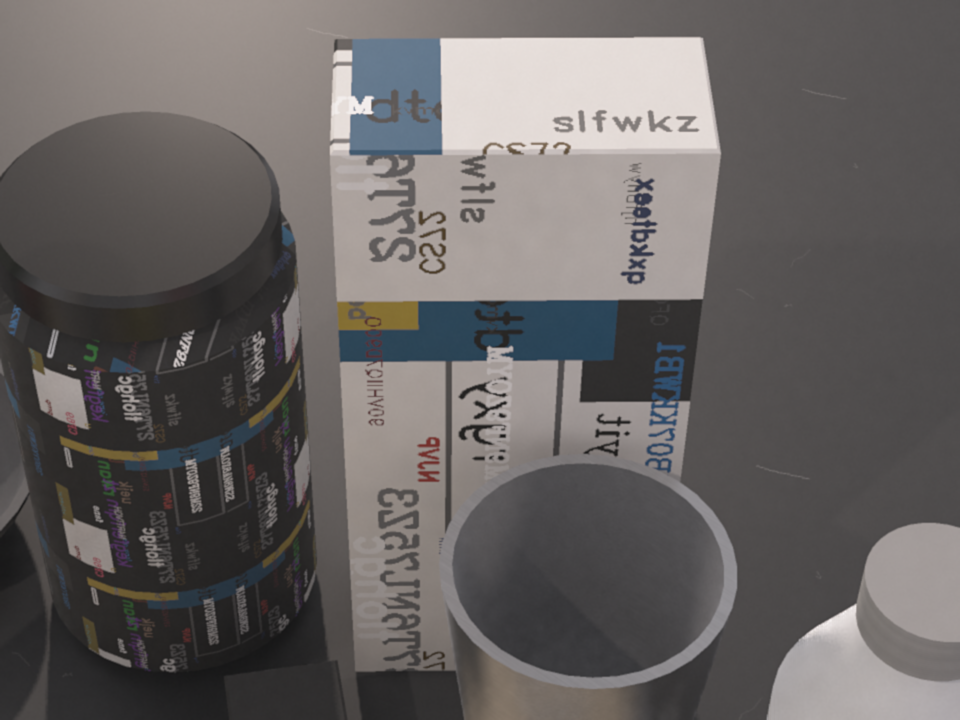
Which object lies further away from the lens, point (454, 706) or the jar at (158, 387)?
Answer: point (454, 706)
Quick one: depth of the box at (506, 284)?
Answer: around 0.483 m
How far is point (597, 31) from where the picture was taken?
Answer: around 0.794 m
